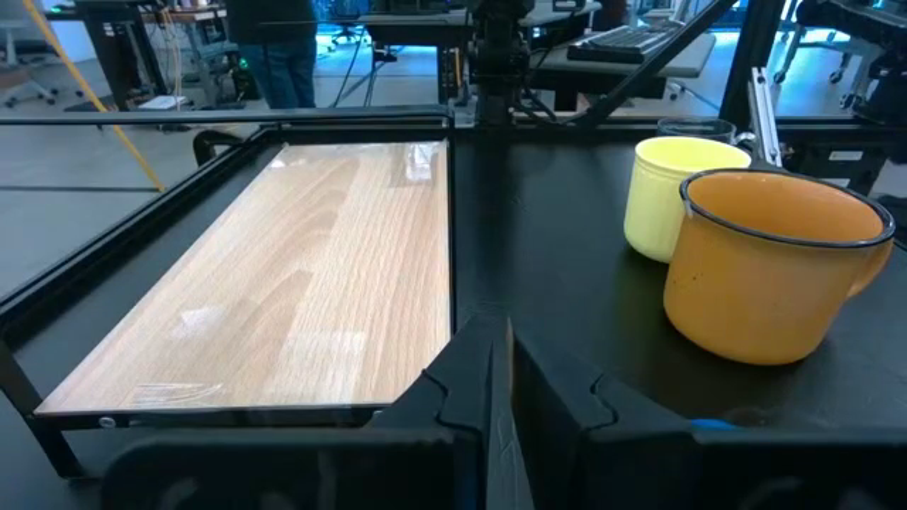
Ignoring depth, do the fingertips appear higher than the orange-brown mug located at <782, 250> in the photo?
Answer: No
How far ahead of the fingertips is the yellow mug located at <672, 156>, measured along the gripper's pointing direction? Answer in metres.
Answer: Roughly 0.303 m
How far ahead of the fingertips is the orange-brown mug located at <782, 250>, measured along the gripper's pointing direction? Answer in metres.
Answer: Roughly 0.141 m
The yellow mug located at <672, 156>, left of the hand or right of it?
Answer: Right
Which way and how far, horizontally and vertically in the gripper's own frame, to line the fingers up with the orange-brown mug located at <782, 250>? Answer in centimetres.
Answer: Right 16.8 cm / down 2.5 cm
